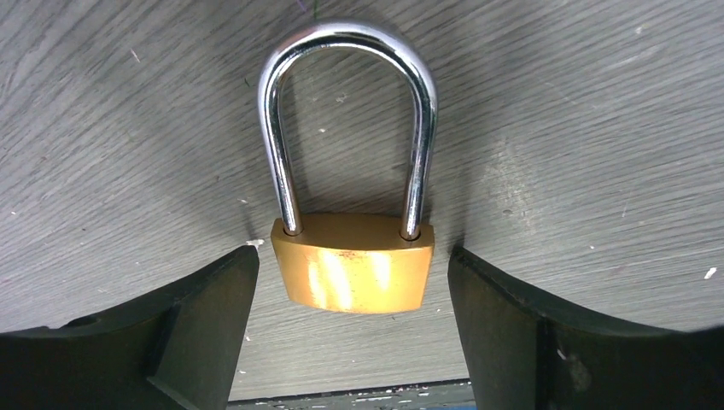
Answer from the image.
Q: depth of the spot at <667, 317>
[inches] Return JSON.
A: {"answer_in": 7.0}
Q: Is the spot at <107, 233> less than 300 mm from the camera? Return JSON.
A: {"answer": true}
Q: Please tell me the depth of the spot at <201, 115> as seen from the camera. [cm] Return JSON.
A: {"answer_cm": 10.6}
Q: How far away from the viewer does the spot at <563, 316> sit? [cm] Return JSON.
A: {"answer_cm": 7.7}
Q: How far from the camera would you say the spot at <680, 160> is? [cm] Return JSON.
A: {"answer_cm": 10.7}
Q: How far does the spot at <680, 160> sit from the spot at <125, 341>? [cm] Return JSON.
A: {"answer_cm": 14.7}
